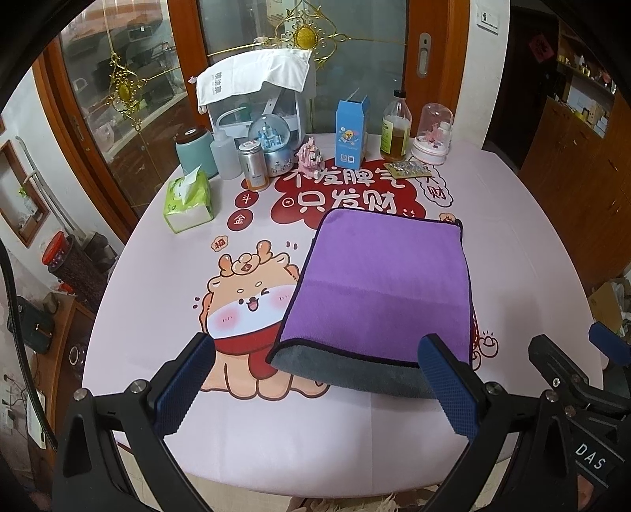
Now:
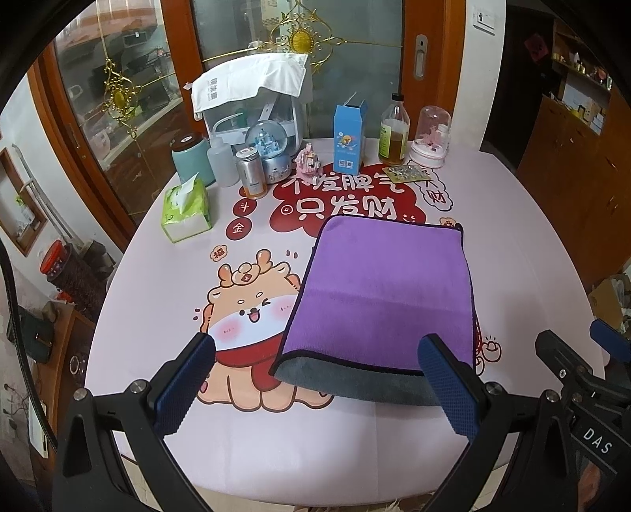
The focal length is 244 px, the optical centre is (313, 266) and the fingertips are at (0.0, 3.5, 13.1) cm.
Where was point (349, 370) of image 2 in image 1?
[345, 360]
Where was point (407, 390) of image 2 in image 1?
[403, 382]
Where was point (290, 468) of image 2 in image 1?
[286, 459]
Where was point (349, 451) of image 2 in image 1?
[344, 444]
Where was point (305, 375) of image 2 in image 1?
[301, 364]
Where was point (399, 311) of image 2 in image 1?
[396, 304]
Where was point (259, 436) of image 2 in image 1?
[255, 425]
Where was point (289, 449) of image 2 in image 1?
[285, 440]
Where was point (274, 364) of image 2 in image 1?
[271, 352]
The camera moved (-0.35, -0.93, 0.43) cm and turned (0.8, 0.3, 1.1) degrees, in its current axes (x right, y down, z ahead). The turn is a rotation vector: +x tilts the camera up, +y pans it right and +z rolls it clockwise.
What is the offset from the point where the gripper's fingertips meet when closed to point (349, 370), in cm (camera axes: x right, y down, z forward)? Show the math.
Same point in image 1: (345, 360)
Lens distortion: small
With the camera's turn undone = (345, 360) rotated by (-0.8, -0.3, -1.1) degrees = (346, 363)
Disparity in y = 363 - 370 = -7 px, too small to triangulate
Depth ≈ 28.5 cm
Right of the camera ≈ 4.4 cm
Down from the camera ≈ 13.1 cm
Offset = (right, down, depth) - fingertips = (4.4, 13.1, 28.5) - (0.0, 3.5, 13.1) = (4.4, 9.6, 15.4) cm
If I closed now, would that point be between the fingertips? no
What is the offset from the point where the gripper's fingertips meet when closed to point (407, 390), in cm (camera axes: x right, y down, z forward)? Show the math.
Same point in image 1: (403, 382)
Lens distortion: too large to triangulate
Depth ≈ 26.3 cm
Right of the camera ≈ 11.9 cm
Down from the camera ≈ 15.7 cm
Offset = (right, down, depth) - fingertips = (11.9, 15.7, 26.3) - (0.0, 3.5, 13.1) = (11.9, 12.2, 13.2) cm
If I closed now, would that point be between the fingertips? no
